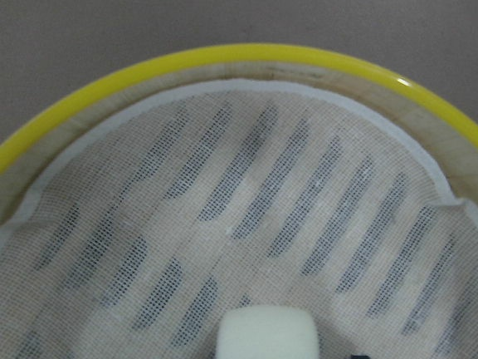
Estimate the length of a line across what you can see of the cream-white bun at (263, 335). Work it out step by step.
Physical size ~ 3.3 cm
Endpoints: (217, 335), (318, 335)
Apparent size = 318 - 217 = 101 px
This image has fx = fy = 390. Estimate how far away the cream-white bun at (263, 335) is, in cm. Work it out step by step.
Distance = focal length * physical size / apparent size = 390 * 3.3 / 101 = 12.7 cm
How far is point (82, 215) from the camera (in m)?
0.149
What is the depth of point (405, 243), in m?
0.165
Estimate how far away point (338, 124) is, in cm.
16.2
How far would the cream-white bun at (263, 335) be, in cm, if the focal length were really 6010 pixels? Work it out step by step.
Distance = focal length * physical size / apparent size = 6010 * 3.3 / 101 = 196.4 cm
